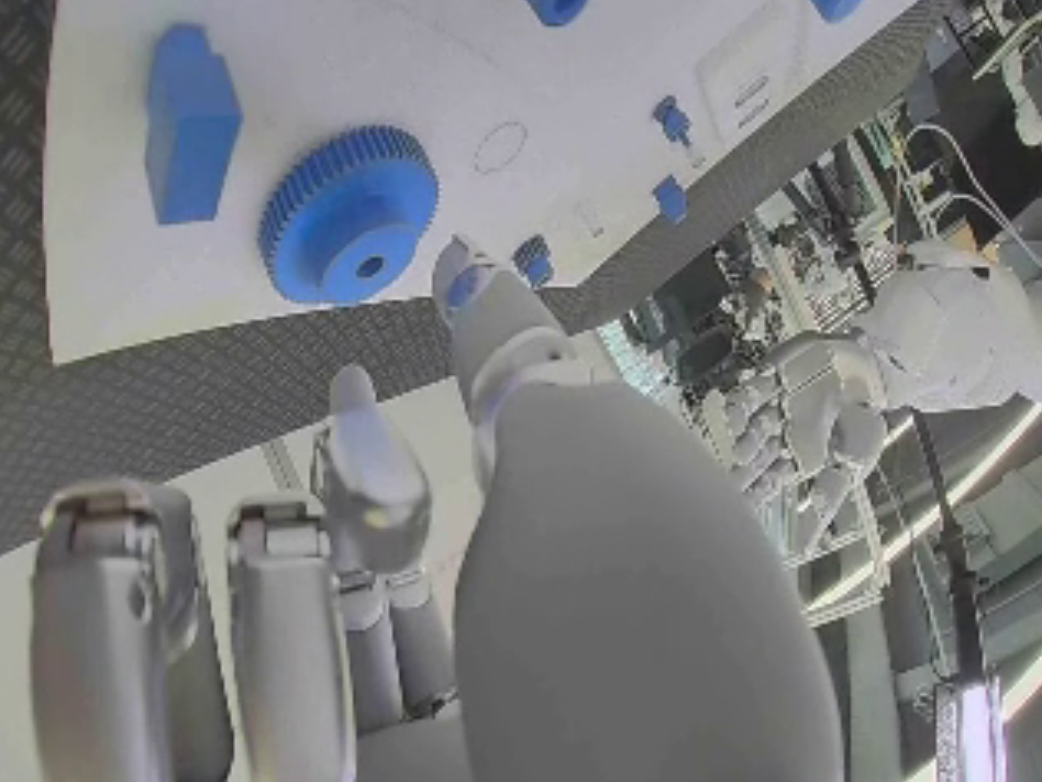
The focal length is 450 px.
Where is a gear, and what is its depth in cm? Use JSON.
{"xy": [351, 216], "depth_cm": 11.6}
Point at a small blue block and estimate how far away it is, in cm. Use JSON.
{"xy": [192, 120], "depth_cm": 5.5}
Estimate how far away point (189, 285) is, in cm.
12.0
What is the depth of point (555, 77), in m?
0.134
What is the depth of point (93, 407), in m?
0.133
